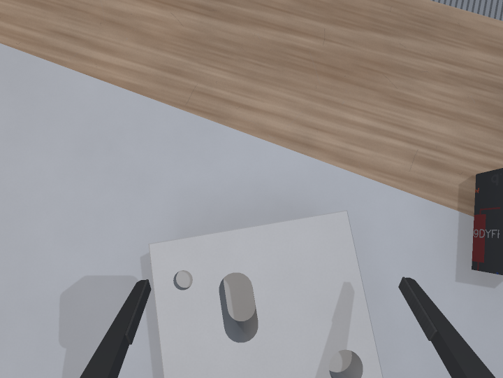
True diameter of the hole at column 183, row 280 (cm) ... 0.9 cm
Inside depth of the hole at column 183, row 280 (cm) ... 0.5 cm
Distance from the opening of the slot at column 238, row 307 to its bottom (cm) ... 2.8 cm
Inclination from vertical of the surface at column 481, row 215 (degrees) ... 0 deg
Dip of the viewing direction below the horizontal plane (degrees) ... 82 deg
